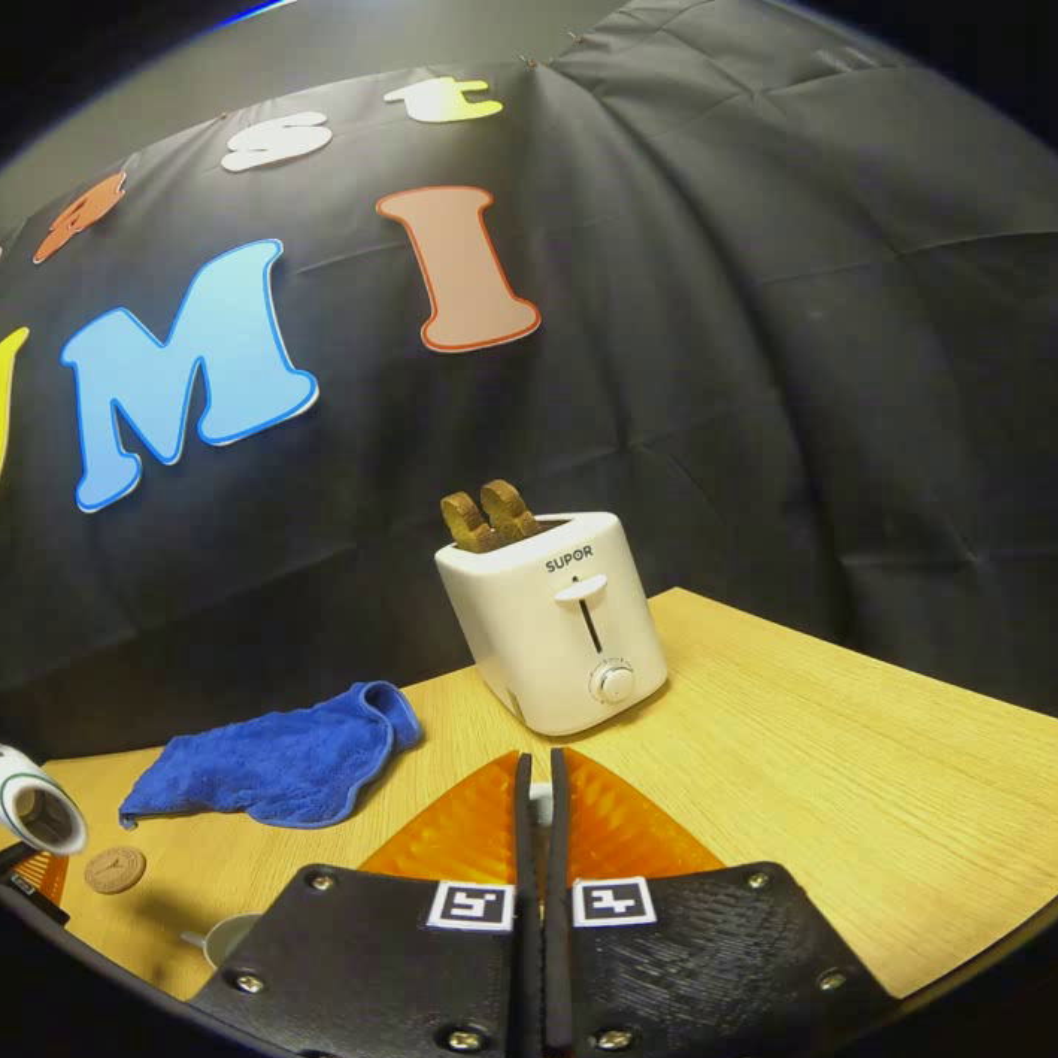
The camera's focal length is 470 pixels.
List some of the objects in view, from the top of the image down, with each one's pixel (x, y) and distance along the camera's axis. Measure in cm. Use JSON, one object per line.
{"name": "blue letter M", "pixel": [224, 326], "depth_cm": 42.5}
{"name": "white toaster", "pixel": [557, 623], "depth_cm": 30.9}
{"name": "blue cloth", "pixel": [305, 767], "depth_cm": 33.5}

